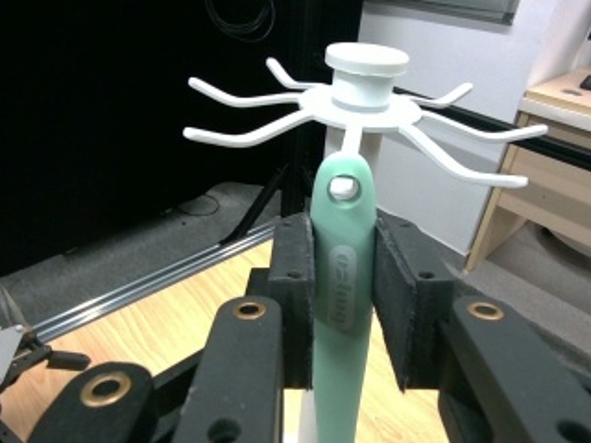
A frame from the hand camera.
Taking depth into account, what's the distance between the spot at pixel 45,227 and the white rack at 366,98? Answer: 4.9ft
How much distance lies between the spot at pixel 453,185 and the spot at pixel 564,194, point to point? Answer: 1.2ft
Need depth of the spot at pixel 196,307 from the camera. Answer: 2.0ft
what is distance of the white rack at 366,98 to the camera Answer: 0.4ft
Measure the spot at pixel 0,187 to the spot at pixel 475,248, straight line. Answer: 5.4ft
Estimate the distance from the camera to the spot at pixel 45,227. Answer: 4.4ft
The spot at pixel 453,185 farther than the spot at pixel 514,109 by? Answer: 0.8ft
